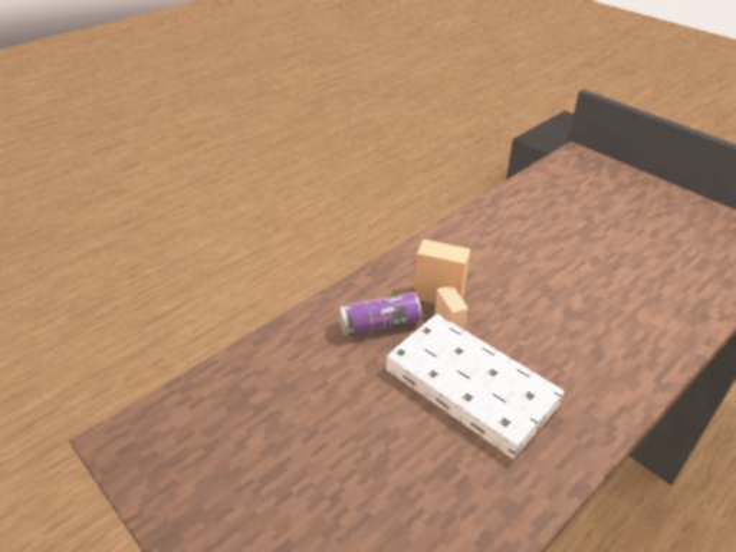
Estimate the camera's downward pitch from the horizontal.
41°
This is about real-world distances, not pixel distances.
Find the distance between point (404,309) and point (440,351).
10.1 centimetres
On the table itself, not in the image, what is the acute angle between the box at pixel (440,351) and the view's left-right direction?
43°
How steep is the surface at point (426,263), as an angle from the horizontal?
89°
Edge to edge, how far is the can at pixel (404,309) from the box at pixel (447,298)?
3.5 centimetres
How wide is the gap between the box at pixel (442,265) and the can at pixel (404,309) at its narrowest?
2.5 centimetres
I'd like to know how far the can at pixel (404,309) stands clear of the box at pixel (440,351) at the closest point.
2.1 centimetres
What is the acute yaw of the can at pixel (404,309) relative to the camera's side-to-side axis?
15°
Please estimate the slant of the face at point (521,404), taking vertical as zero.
90°
